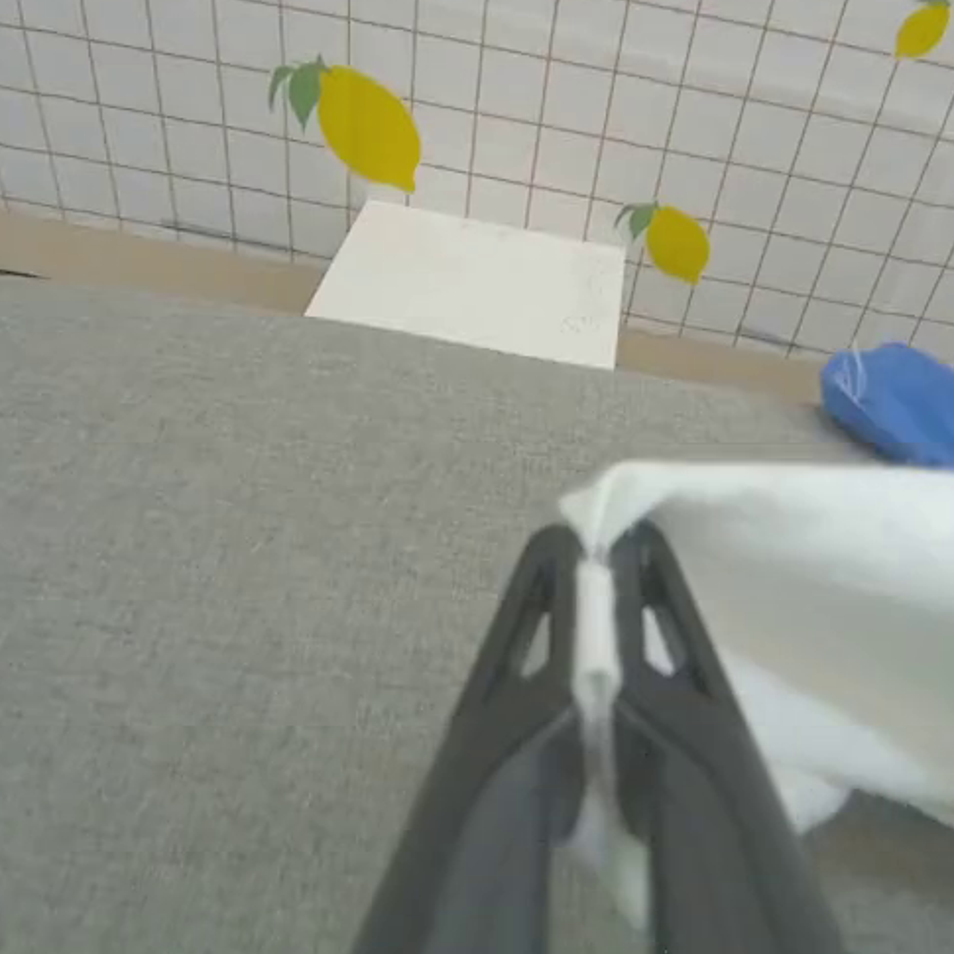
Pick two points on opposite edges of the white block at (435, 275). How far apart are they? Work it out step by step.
Actual size ≈ 20.2 cm
Endpoints: (334, 257), (623, 309)
Size in the image = √((623 − 334)² + (309 − 257)²) = 294 px
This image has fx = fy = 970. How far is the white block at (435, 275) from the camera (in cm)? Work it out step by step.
Distance from the camera = focal length × actual size ÷ size in the image = 970 × 20.2 ÷ 294 = 66.6 cm
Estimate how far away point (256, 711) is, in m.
0.196
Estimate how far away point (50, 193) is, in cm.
74.7
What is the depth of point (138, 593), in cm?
21.4
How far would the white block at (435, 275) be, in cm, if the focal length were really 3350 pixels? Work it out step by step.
Distance from the camera = focal length × actual size ÷ size in the image = 3350 × 20.2 ÷ 294 = 230.2 cm
